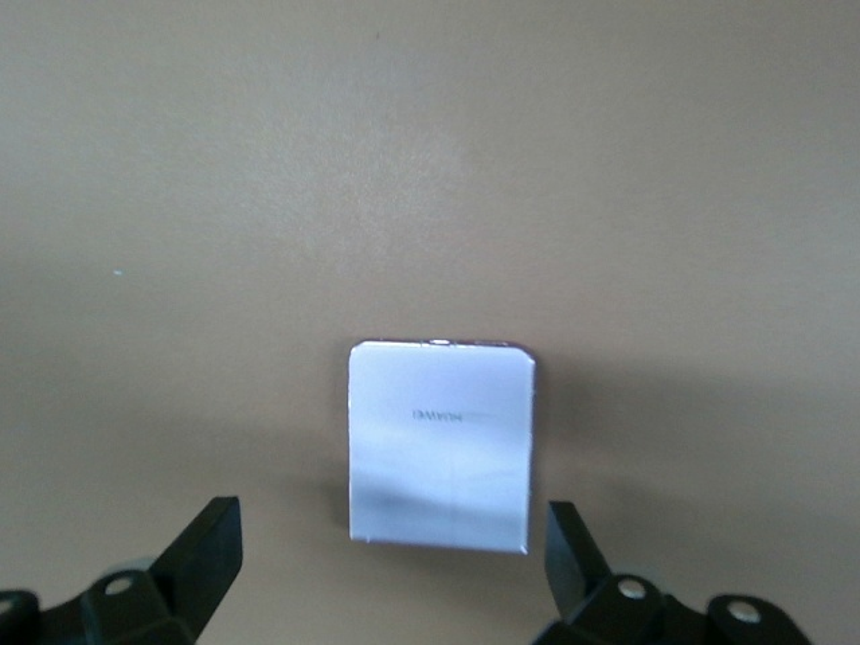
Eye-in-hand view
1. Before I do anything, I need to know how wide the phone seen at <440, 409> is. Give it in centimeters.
I'd say 7.3 cm.
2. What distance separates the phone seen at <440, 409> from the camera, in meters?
Close to 0.206 m.
